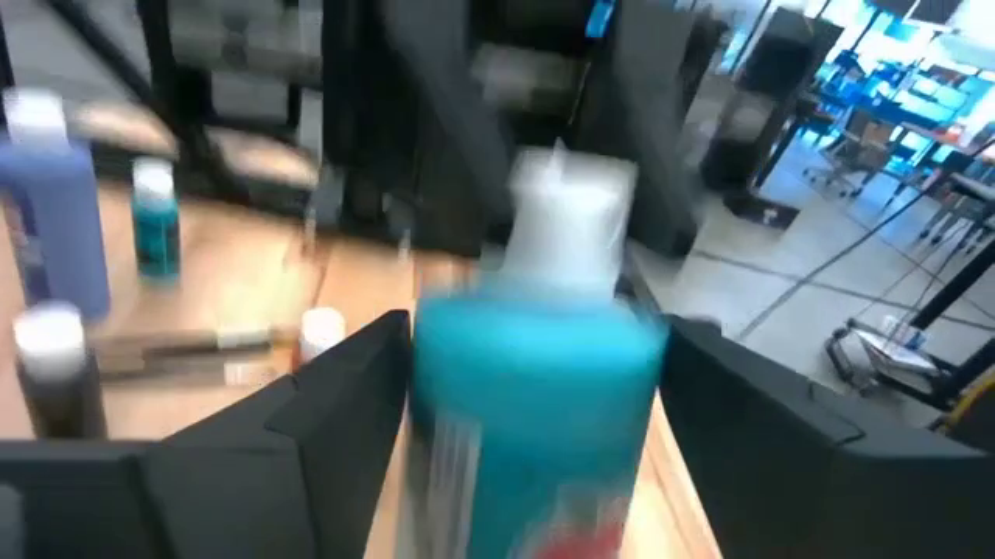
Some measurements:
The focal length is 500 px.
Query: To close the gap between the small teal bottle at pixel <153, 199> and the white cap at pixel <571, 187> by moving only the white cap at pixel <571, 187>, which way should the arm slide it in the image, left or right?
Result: left
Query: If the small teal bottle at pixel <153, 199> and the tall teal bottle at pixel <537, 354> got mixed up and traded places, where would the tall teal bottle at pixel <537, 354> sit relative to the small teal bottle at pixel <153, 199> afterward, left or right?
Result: left
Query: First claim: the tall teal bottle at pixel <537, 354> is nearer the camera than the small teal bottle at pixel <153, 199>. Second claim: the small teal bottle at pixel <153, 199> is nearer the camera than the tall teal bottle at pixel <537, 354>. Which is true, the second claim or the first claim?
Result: the first claim
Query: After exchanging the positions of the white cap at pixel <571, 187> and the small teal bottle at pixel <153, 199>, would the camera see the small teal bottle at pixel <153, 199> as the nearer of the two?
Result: yes
